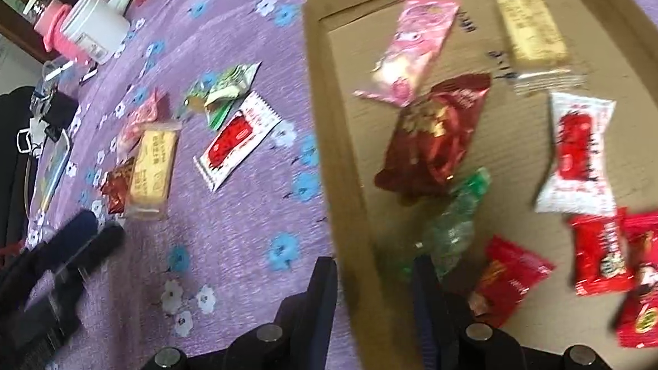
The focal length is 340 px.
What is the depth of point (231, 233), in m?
0.221
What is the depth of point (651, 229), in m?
0.125
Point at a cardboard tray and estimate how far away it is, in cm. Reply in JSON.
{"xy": [657, 162], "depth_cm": 14.7}
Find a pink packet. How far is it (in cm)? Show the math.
Location: (425, 20)
Opposite edges: (392, 41), (431, 62)
Apparent size = √((431 − 392)² + (62 − 41)²) = 44 px
True size ≈ 2.7 cm
Depth = focal length × true size ÷ apparent size = 340 × 2.7 ÷ 44 = 20.9 cm
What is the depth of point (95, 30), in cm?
35.6
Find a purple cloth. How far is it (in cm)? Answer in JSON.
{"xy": [238, 248], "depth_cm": 21.4}
